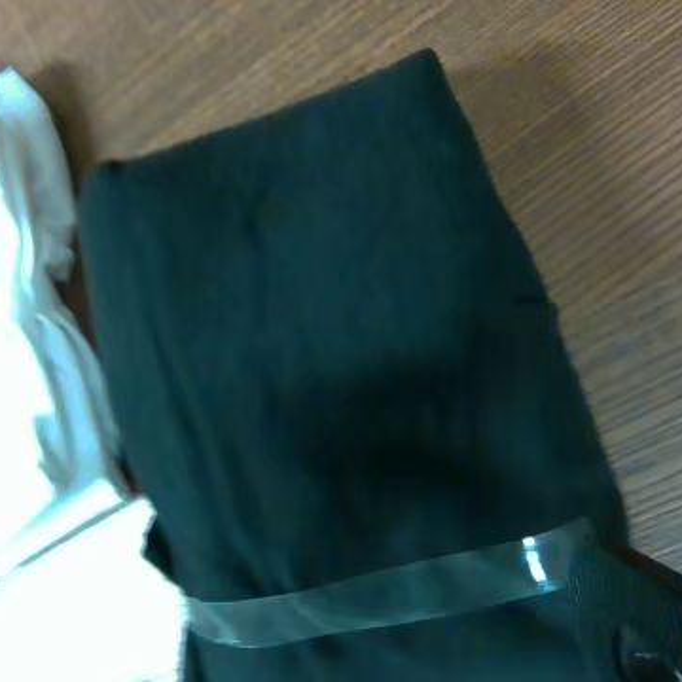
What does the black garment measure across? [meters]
~0.100 m
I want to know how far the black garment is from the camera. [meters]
~0.131 m
